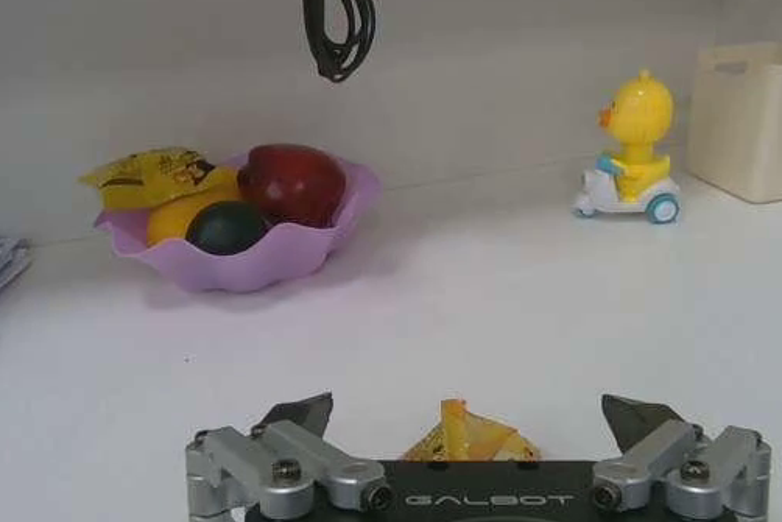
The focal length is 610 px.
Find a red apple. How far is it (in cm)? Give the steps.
Position in the image: (295, 184)
Opposite edges: (238, 176), (343, 191)
Span in the image = sqrt((343 - 238)^2 + (191 - 176)^2) = 106 px
True span: about 8.5 cm
Distance from the camera = focal length * true span / span in the image = 610 * 8.5 / 106 = 48.9 cm
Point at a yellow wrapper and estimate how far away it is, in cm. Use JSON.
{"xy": [145, 178], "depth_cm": 46.7}
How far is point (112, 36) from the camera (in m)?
0.504
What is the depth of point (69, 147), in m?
0.532
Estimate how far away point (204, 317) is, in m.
0.429
